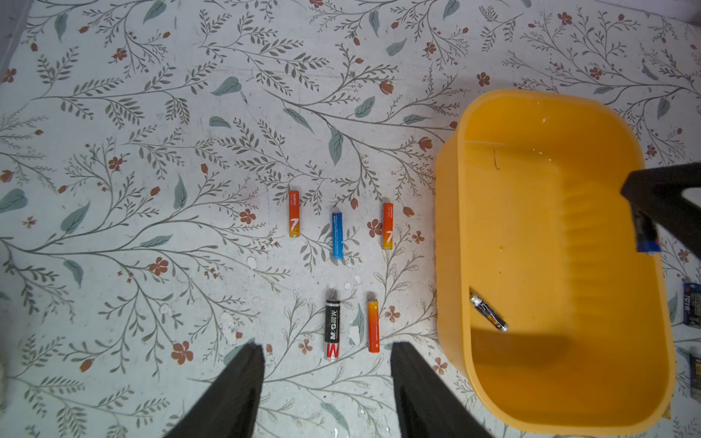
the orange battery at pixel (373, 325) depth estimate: 0.22 meters.
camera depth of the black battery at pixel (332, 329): 0.22 meters.
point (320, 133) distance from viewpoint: 0.26 meters.
